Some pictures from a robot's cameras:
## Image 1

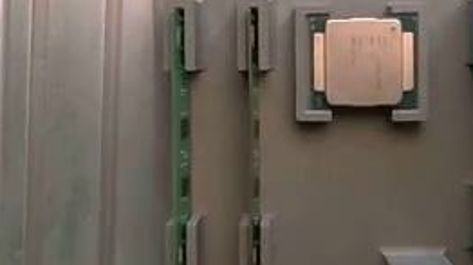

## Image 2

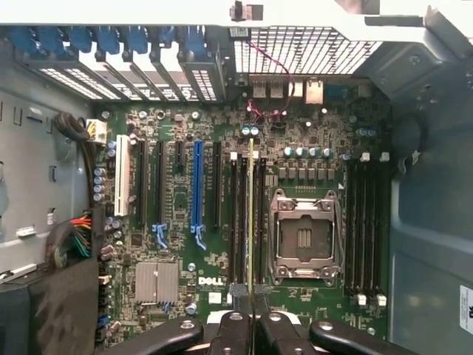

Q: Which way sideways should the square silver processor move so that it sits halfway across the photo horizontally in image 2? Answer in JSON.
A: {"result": "right"}
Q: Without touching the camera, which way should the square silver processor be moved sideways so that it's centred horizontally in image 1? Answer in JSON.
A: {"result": "left"}
